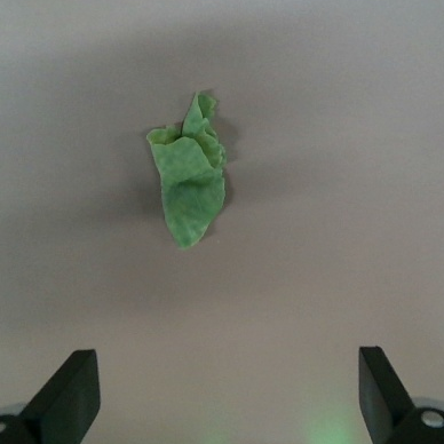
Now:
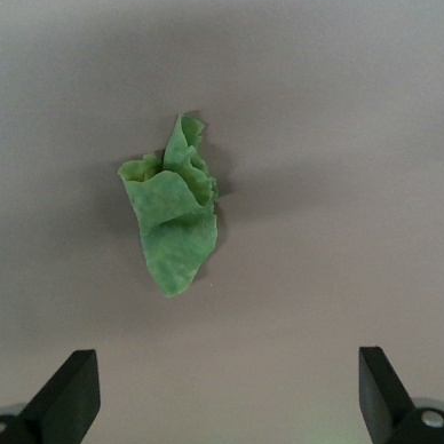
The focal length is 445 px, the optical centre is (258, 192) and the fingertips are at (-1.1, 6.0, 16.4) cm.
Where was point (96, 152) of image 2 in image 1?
[127, 124]
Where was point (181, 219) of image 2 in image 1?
[196, 180]
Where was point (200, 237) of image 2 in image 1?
[211, 196]
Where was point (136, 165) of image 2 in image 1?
[161, 133]
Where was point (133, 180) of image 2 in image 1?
[158, 143]
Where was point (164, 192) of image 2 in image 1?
[183, 155]
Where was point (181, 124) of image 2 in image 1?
[197, 100]
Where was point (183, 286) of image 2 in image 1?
[195, 239]
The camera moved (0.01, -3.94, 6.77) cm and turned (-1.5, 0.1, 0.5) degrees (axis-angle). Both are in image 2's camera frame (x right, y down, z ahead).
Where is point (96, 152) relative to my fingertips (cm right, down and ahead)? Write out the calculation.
In image 1: (127, 124)
Lens distortion: small
Corrected for the turn = (127, 124) rotated by (1.5, -0.1, -0.5) degrees = (125, 113)
Disparity in y = 113 − 152 = -39 px
Pixels from centre = 113 − 192 = -79 px
Depth = (focal length × move down − pixels from centre × move ahead) / disparity = (445 × (-3.94) − (-79) × 6.77) / (-39) = (-1753.3 − (-534.83)) / (-39) = -1218.47 / (-39) = 31.2 cm
Right of the camera = (x − centre x) × depth / focal length = (96 − 258) × 31.2 / 445 = -11.4 cm
Down from the camera = (y − centre y) × depth / focal length = (152 − 192) × 31.2 / 445 = -2.8 cm
Offset = (right, down, depth) − fingertips = (-11.4, -2.8, 31.2) − (-1.1, 6.0, 16.4) = (-10.3, -8.8, 14.8) cm
If I closed now, would that point be between the fingertips? no
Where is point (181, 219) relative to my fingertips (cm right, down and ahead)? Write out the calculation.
In image 1: (196, 180)
Lens distortion: small
Corrected for the turn = (196, 180) rotated by (1.5, -0.1, -0.5) degrees = (195, 169)
Disparity in y = 169 − 219 = -50 px
Pixels from centre = 169 − 192 = -23 px
Depth = (focal length × move down − pixels from centre × move ahead) / disparity = (445 × (-3.94) − (-23) × 6.77) / (-50) = (-1753.3 − (-155.71)) / (-50) = -1597.59 / (-50) = 32.0 cm
Right of the camera = (x − centre x) × depth / focal length = (181 − 258) × 32.0 / 445 = -5.5 cm
Down from the camera = (y − centre y) × depth / focal length = (219 − 192) × 32.0 / 445 = 1.9 cm
Offset = (right, down, depth) − fingertips = (-5.5, 1.9, 32.0) − (-1.1, 6.0, 16.4) = (-4.4, -4.1, 15.6) cm
If I closed now, would that point be between the fingertips? no
